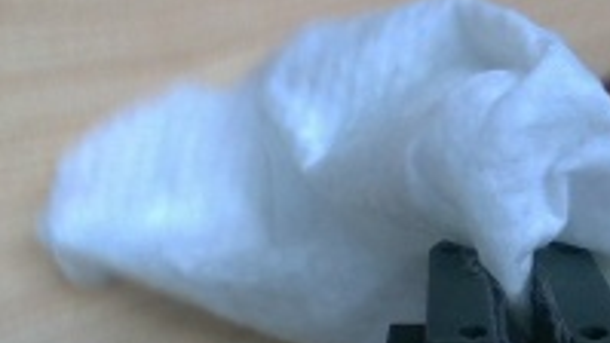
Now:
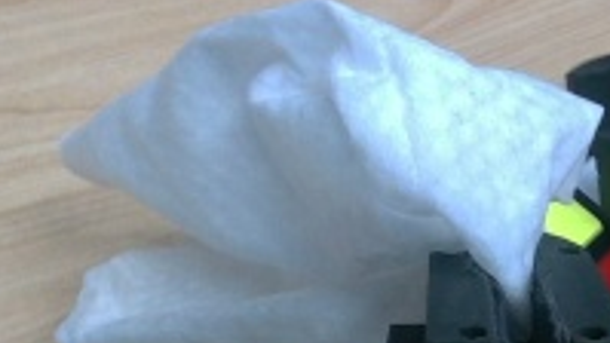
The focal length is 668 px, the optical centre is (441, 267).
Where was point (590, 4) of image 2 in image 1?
out of view
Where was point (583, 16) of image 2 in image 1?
out of view
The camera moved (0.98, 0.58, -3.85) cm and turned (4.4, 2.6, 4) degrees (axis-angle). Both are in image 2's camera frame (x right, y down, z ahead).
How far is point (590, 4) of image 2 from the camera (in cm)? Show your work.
Same point in image 1: out of view, so can't triangulate
Depth ≈ 32.2 cm
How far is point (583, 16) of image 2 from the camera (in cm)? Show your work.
Same point in image 1: out of view, so can't triangulate
Depth ≈ 31.3 cm
